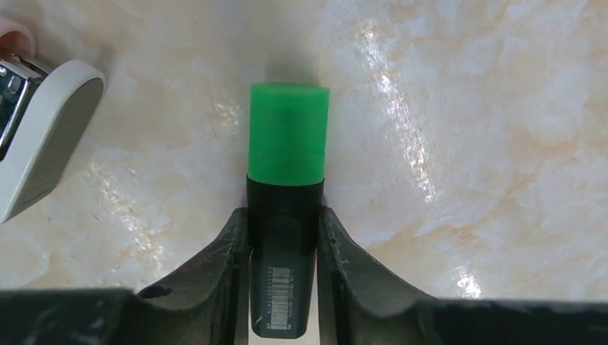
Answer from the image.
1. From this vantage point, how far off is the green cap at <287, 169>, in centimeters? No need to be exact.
Maybe 13 cm.
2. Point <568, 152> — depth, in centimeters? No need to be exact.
Point <568, 152> sits about 14 cm away.
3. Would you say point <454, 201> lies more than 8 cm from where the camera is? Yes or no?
yes
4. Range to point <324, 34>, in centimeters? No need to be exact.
Roughly 13 cm from the viewpoint.
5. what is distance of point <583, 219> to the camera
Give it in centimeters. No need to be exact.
Looks like 15 cm.
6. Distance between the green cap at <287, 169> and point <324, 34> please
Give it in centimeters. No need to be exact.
I get 5 cm.
